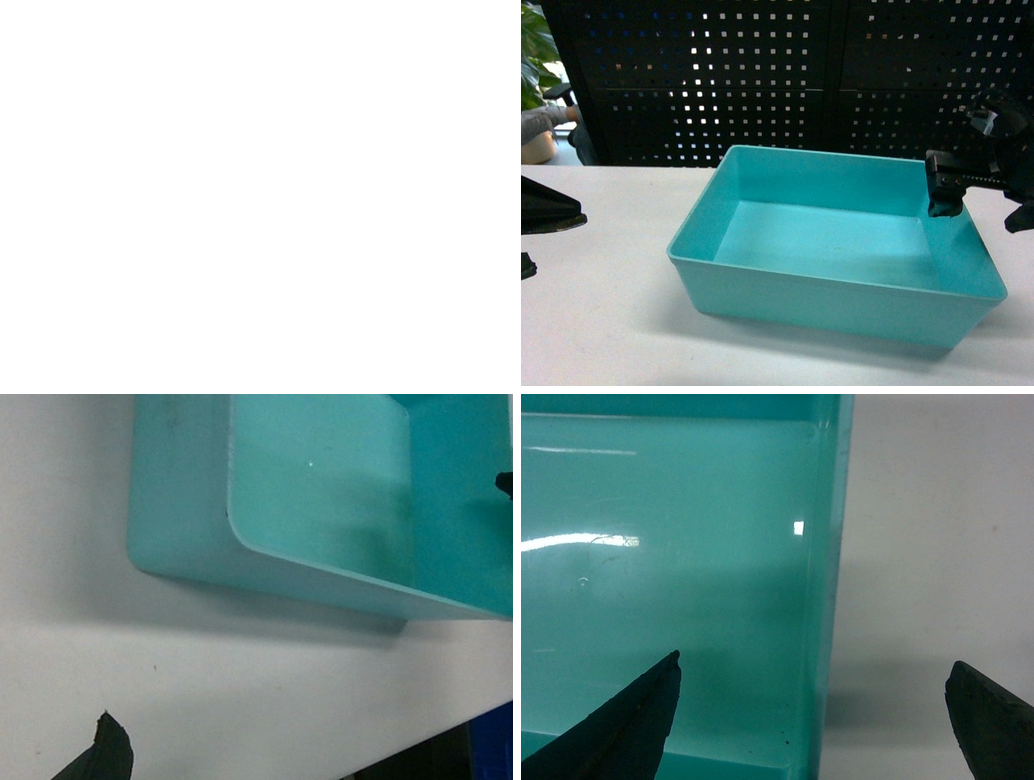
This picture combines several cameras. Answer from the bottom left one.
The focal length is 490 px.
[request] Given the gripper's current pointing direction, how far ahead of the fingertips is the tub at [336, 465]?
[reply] 33.7cm
